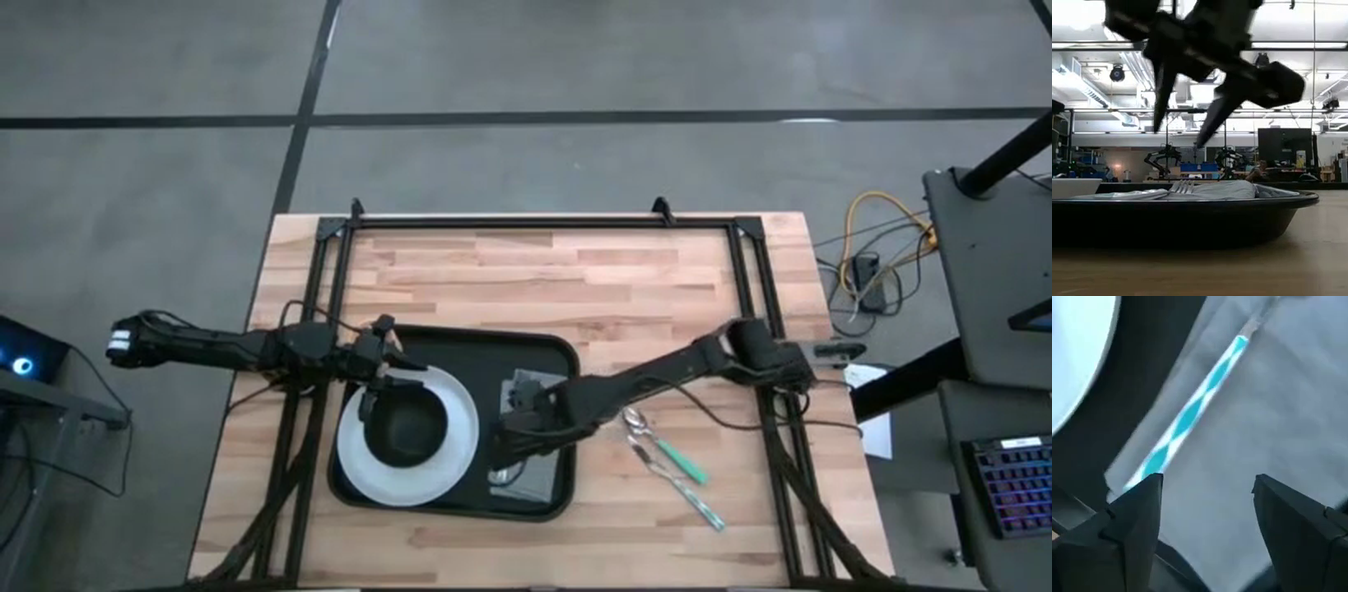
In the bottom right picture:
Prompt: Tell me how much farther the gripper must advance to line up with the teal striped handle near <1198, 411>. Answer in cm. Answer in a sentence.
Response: The approach-axis offset between the TCP and the teal striped handle near <1198, 411> is 6.0 cm.

